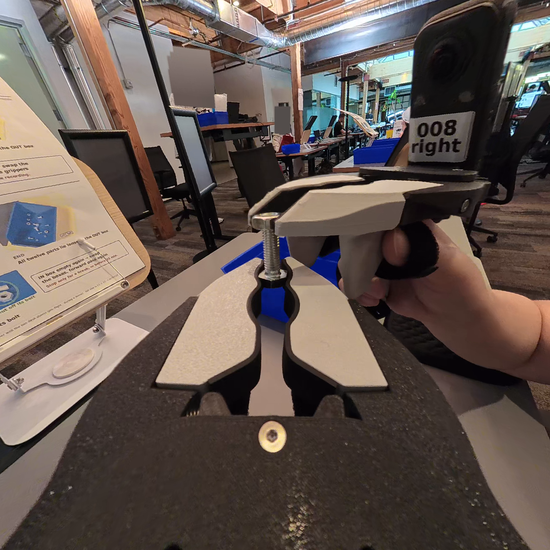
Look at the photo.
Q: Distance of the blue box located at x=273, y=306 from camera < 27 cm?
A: no
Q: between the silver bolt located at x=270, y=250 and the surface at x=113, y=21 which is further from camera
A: the surface at x=113, y=21
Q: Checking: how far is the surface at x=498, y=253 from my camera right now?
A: about 192 cm
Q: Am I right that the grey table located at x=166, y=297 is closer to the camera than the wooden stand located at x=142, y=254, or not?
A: no
